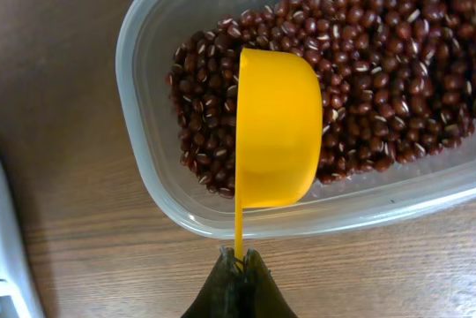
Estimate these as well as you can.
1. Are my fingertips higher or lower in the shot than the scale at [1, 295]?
higher
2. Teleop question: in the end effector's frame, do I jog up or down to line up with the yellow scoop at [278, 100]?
up
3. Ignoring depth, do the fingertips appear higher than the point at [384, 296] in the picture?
yes
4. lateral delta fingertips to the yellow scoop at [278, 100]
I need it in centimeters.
right: 1.2 cm
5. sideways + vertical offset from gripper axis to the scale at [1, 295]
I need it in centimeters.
left: 21.1 cm / down: 13.9 cm
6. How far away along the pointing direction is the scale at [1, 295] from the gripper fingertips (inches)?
around 4.0 in
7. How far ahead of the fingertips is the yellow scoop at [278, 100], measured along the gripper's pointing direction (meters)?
around 0.030 m
